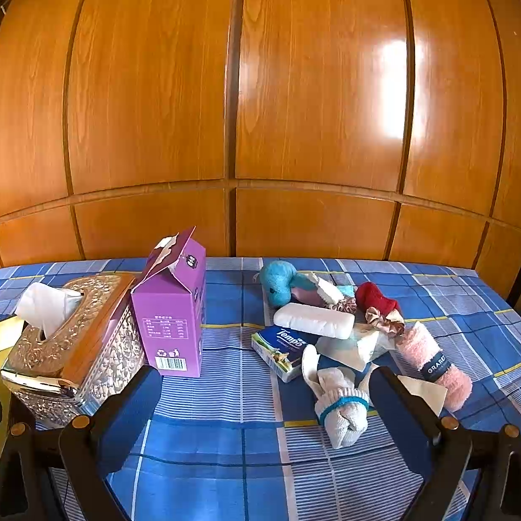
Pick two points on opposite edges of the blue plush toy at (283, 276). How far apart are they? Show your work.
Physical size ≈ 5.4 cm
Edge pixels: (275, 260), (291, 292)
Size in the image = √((291 - 275)² + (292 - 260)²) = 36 px
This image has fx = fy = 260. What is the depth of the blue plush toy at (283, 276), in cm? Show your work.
Distance = focal length · physical size / size in the image = 260 · 5.4 / 36 = 39.0 cm
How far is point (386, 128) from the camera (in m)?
0.43
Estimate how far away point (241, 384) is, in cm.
28.0
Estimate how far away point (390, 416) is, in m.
0.08
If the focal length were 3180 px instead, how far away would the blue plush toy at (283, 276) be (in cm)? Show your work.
Distance = focal length · physical size / size in the image = 3180 · 5.4 / 36 = 477.0 cm
